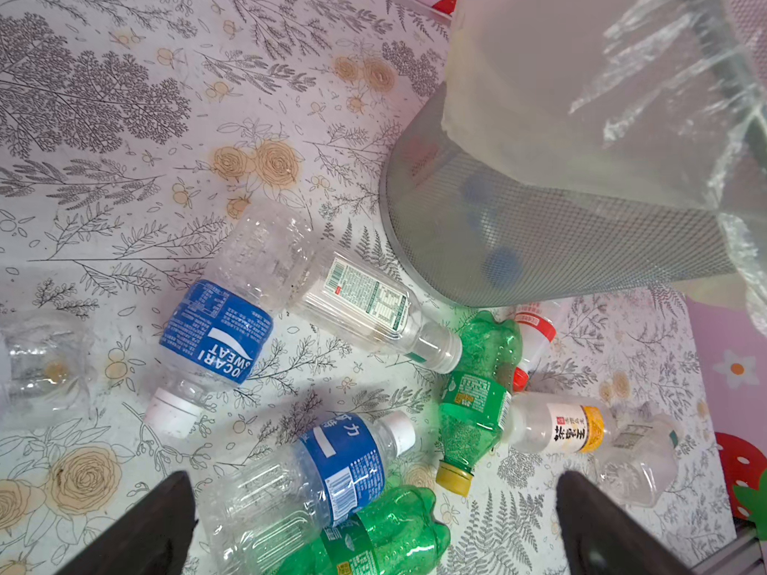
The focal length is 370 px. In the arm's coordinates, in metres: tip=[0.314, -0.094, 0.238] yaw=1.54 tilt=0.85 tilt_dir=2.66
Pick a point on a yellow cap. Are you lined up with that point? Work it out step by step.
Yellow cap: pixel (451, 477)
Spot straight below the gripper: (242, 427)
Offset right in the picture ≈ 0.174 m
Offset up in the picture ≈ -0.044 m
Picture right, in the arm's axes = (cos(yaw), sin(yaw)) = (cos(1.54), sin(1.54)) = (0.031, 1.000)
Picture up, in the arm's axes = (-sin(yaw), cos(yaw)) = (-1.000, 0.031)
Move = offset right * picture right + offset up * picture up = 0.174 * (0.031, 1.000) + (-0.044) * (-1.000, 0.031) = (0.049, 0.173) m
New position = tip + move = (0.314, -0.094) + (0.049, 0.173) = (0.363, 0.079) m
Distance to move = sqrt(0.049^2 + 0.173^2) = 0.180 m
Lined up (within 0.02 m)? 0.180 >= 0.02, so no
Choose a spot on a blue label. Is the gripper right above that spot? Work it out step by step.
Blue label: pixel (218, 329)
Spot straight below the gripper: (242, 427)
Offset right in the picture ≈ -0.030 m
Offset up in the picture ≈ 0.061 m
Picture right, in the arm's axes = (cos(yaw), sin(yaw)) = (cos(1.54), sin(1.54)) = (0.031, 1.000)
Picture up, in the arm's axes = (-sin(yaw), cos(yaw)) = (-1.000, 0.031)
Move = offset right * picture right + offset up * picture up = -0.030 * (0.031, 1.000) + 0.061 * (-1.000, 0.031) = (-0.062, -0.028) m
New position = tip + move = (0.314, -0.094) + (-0.062, -0.028) = (0.252, -0.122) m
Distance to move = sqrt((-0.062)^2 + (-0.028)^2) = 0.068 m
Lined up (within 0.02 m)? 0.068 >= 0.02, so no
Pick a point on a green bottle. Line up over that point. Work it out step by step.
Green bottle: pixel (473, 408)
Spot straight below the gripper: (242, 427)
Offset right in the picture ≈ 0.190 m
Offset up in the picture ≈ 0.011 m
Picture right, in the arm's axes = (cos(yaw), sin(yaw)) = (cos(1.54), sin(1.54)) = (0.031, 1.000)
Picture up, in the arm's axes = (-sin(yaw), cos(yaw)) = (-1.000, 0.031)
Move = offset right * picture right + offset up * picture up = 0.190 * (0.031, 1.000) + 0.011 * (-1.000, 0.031) = (-0.005, 0.190) m
New position = tip + move = (0.314, -0.094) + (-0.005, 0.190) = (0.309, 0.096) m
Distance to move = sqrt((-0.005)^2 + 0.190^2) = 0.190 m
Lined up before moving (within 0.02 m)? 0.190 >= 0.02, so no
